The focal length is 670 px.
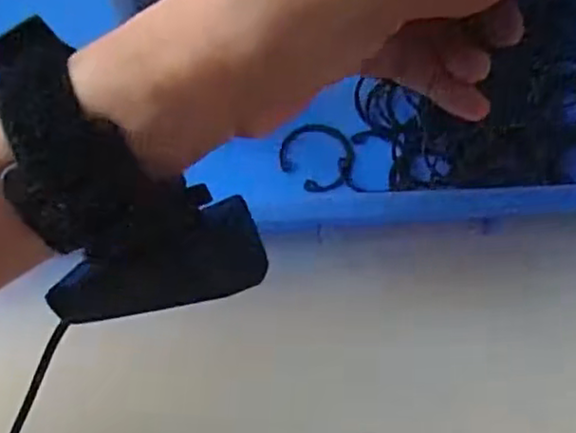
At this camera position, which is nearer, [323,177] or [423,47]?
[423,47]

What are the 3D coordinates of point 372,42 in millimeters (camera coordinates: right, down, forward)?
(24, -50, 194)

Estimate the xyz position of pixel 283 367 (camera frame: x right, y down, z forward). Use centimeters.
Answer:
(-0.2, 7.0, 31.3)

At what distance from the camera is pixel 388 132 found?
33.5 centimetres

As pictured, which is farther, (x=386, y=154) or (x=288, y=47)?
(x=386, y=154)

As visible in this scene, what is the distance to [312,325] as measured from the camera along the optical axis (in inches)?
12.57

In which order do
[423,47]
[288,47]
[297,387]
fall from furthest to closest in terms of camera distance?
[297,387], [423,47], [288,47]

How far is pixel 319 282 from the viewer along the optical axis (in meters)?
0.323

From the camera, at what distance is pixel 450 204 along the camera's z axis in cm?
32.9

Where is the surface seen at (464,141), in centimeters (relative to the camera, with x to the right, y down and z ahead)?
(8.8, -3.7, 33.4)

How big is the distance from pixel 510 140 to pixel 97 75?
228mm

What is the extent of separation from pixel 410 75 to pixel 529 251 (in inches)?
5.33

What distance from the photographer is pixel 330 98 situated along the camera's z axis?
1.124ft

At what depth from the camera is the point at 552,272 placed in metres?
0.329

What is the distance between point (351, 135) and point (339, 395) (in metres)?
0.127

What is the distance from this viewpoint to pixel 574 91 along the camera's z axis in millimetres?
351

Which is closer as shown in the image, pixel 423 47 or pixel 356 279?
pixel 423 47

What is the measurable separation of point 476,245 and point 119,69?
213mm

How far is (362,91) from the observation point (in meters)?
0.342

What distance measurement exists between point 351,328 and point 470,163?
10.1 centimetres

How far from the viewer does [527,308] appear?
0.325 m

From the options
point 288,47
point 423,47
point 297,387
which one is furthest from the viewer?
point 297,387

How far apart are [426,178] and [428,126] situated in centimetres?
2.7
